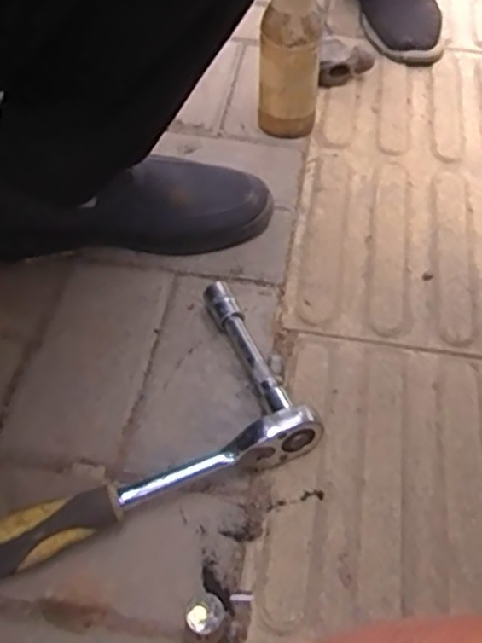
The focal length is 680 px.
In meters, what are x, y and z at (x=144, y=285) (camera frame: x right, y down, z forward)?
(-0.085, -0.033, 0.615)

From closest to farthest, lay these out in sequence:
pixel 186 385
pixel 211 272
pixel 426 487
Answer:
1. pixel 426 487
2. pixel 186 385
3. pixel 211 272

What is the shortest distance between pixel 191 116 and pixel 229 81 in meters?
0.099

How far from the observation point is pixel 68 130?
54.1 centimetres

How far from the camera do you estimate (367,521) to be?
1.597ft

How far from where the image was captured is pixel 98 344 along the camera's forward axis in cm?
57.7

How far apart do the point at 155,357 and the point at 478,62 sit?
60.2cm

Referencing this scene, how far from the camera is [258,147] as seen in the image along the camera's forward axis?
2.436 feet

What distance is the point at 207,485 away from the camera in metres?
0.506

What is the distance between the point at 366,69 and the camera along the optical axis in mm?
831

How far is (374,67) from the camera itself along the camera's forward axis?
834 mm

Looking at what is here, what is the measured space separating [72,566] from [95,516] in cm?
3.8

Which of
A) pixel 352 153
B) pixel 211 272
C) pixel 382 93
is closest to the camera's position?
pixel 211 272

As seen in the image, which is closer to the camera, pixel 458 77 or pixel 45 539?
pixel 45 539

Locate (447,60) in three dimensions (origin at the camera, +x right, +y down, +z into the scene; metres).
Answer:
(0.269, -0.340, 0.863)

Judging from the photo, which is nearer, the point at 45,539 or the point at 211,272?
the point at 45,539

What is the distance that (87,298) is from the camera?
60.2cm

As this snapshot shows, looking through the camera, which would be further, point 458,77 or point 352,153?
point 458,77

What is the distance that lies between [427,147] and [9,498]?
0.551 m

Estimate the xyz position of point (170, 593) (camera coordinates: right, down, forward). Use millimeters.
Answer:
(-45, 177, 458)

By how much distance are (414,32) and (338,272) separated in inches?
15.68

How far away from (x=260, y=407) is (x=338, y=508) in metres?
0.099

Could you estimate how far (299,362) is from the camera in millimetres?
565
